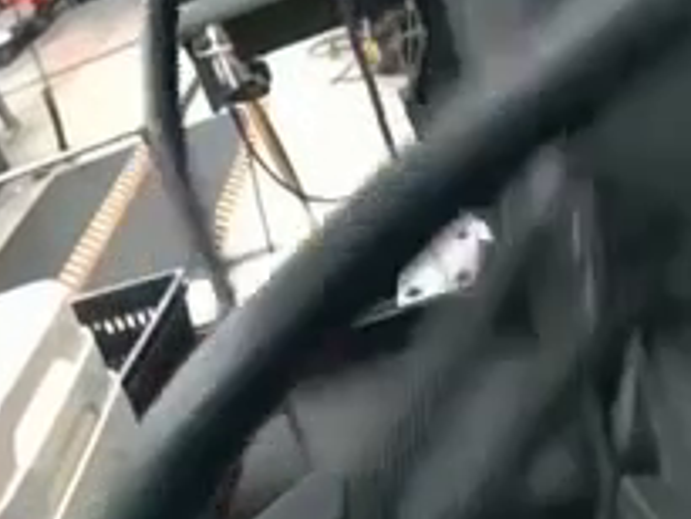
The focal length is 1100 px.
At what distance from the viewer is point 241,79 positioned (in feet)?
3.48

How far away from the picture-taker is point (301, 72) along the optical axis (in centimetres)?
114.0

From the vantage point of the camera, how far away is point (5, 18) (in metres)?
4.71

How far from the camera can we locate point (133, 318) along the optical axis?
564 mm

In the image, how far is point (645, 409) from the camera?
0.20 meters

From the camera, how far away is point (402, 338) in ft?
2.06
